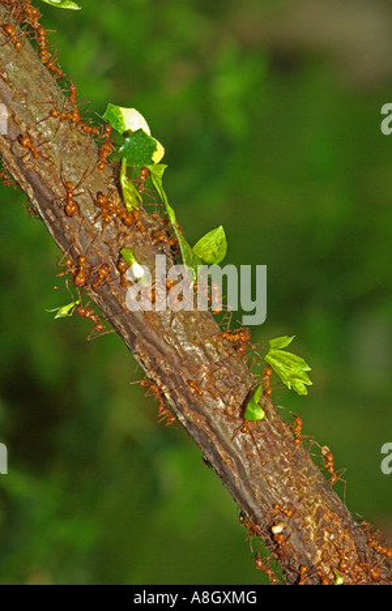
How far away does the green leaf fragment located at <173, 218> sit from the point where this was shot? 207 millimetres
